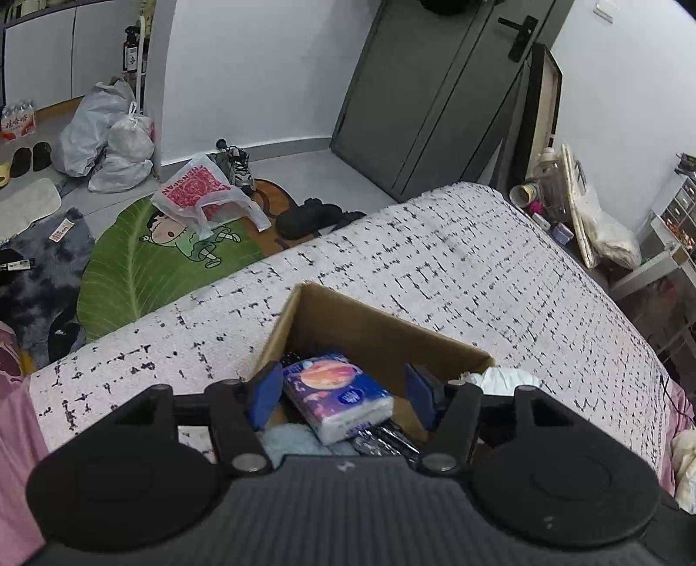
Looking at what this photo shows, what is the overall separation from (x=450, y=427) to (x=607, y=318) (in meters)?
0.661

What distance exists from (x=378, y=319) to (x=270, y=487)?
0.175 m

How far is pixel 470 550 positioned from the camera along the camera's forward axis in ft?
0.117

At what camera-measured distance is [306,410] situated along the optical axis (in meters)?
0.188

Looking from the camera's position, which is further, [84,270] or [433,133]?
[433,133]

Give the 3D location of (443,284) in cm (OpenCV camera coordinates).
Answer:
(12.9, -0.7, 40.9)

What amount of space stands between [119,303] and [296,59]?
111.8cm

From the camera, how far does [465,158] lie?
1176 mm

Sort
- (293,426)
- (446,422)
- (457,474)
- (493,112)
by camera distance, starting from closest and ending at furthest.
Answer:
(457,474), (446,422), (293,426), (493,112)

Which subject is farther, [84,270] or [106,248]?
[106,248]

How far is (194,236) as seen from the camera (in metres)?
0.919

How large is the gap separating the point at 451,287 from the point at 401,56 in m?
1.261

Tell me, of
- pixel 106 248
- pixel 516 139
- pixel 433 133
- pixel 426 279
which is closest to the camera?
pixel 426 279

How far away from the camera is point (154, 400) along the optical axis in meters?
0.081

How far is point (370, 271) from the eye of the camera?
0.375 m

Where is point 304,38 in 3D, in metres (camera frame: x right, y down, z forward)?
(-0.162, -1.007, 1.005)

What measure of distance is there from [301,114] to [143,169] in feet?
2.471

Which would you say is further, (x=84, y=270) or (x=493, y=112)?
(x=493, y=112)

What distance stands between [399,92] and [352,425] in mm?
1444

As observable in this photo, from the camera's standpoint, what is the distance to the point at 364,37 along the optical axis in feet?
3.847

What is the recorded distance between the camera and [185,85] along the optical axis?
85.4cm

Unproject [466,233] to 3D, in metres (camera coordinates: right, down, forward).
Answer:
(0.200, -0.094, 0.500)

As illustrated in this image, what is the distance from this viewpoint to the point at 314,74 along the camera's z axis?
119.3cm
